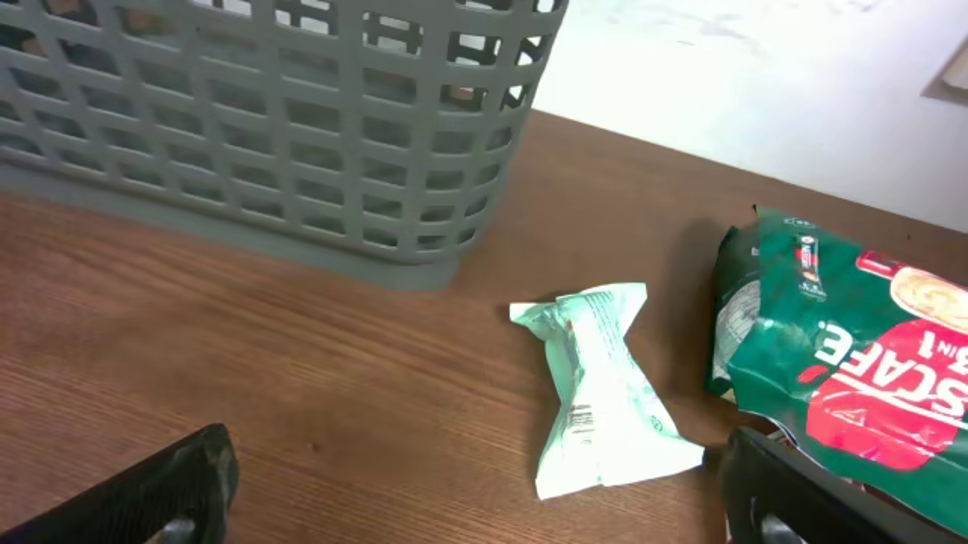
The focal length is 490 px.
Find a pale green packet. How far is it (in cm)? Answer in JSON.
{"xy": [616, 445], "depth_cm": 23.4}
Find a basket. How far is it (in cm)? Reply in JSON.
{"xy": [291, 127], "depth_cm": 24.2}
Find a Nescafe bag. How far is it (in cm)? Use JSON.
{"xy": [841, 348], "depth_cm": 26.7}
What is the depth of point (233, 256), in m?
0.323
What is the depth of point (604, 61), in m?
0.547
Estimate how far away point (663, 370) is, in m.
0.319
